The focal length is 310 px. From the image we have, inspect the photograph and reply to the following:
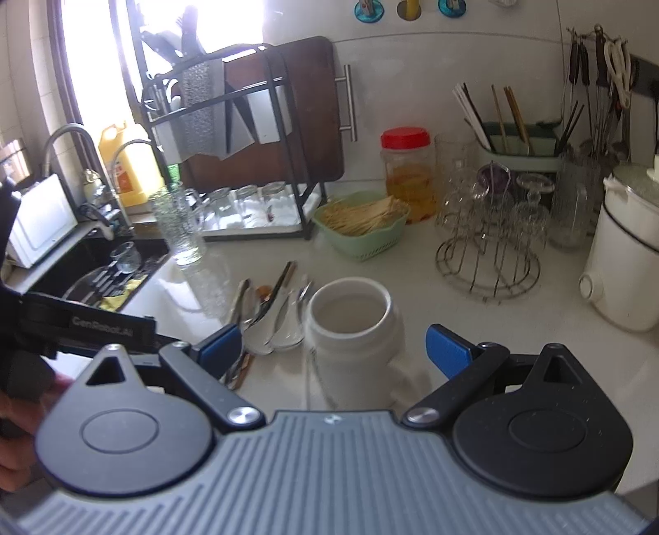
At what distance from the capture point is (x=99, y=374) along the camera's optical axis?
62mm

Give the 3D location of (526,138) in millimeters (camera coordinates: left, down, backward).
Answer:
(-331, -207, -423)

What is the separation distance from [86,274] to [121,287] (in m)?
0.409

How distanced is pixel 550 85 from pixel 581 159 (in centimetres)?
18.8

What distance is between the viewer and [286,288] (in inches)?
18.52

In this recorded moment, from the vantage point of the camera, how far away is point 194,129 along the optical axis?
1.627 ft

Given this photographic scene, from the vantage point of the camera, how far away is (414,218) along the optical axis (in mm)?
564

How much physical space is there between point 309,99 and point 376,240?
1.000ft

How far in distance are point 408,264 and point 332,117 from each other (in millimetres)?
308

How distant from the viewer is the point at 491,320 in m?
0.349

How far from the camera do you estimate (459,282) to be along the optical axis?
1.359 ft

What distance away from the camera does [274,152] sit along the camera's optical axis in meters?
0.590

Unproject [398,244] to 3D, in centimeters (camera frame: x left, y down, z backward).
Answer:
(-10.9, -2.4, -51.8)

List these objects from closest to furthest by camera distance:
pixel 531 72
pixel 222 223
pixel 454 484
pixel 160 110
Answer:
pixel 454 484 < pixel 531 72 < pixel 160 110 < pixel 222 223

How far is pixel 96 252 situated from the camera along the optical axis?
0.907m

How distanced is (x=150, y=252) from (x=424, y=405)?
86.9 centimetres

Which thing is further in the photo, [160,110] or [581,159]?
[160,110]

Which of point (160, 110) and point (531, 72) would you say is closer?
point (531, 72)

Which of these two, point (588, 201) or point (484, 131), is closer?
point (588, 201)

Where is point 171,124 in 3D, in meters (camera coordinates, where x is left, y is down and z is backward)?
(0.319, -0.259, -0.492)

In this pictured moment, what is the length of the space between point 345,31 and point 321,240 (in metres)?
0.417

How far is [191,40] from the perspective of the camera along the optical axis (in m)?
0.385

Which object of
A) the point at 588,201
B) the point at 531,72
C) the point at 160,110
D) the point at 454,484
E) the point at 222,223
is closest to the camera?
the point at 454,484
